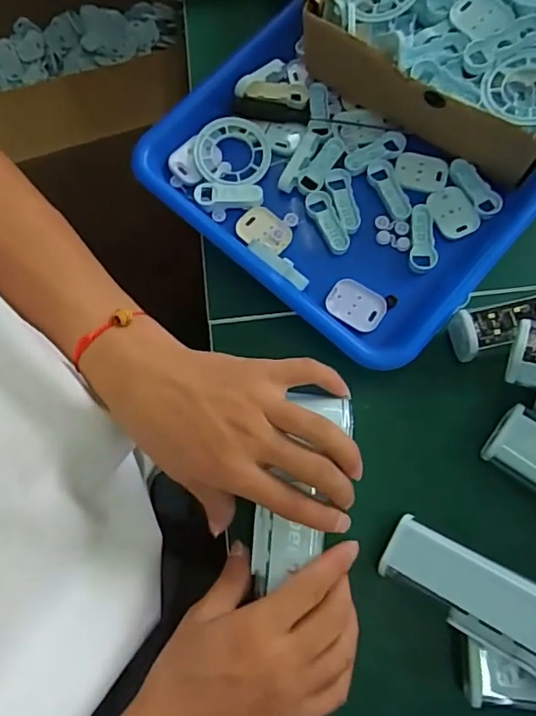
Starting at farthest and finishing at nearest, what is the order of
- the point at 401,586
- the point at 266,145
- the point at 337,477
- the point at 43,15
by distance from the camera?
the point at 43,15
the point at 266,145
the point at 401,586
the point at 337,477

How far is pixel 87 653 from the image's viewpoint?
275mm

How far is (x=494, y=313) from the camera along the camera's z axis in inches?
13.12

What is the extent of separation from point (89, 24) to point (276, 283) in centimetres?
72.5

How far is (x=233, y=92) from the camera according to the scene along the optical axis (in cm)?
40.5

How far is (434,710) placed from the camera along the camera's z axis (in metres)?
0.32

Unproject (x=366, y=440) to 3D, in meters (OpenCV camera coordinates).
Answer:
(0.066, 0.055, 0.356)

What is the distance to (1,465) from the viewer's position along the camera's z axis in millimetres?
239

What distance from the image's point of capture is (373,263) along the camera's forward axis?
384 millimetres

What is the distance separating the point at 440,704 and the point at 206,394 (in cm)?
23.4

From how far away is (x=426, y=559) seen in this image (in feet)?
0.98

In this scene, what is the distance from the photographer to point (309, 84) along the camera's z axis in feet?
1.36

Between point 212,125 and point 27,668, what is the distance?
364 mm

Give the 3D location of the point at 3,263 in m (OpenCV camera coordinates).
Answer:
(-0.142, -0.051, 0.284)

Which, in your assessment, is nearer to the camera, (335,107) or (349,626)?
(349,626)

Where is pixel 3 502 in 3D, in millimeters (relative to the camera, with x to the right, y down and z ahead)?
(-119, 65, 240)

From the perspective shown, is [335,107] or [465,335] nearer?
[465,335]

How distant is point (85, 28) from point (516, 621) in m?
0.94

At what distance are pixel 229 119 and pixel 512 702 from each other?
1.366ft

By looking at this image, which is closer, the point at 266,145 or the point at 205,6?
the point at 266,145

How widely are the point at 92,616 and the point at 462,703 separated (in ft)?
0.72

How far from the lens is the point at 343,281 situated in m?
0.38

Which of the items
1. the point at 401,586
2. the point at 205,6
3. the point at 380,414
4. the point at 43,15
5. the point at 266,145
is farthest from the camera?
the point at 43,15
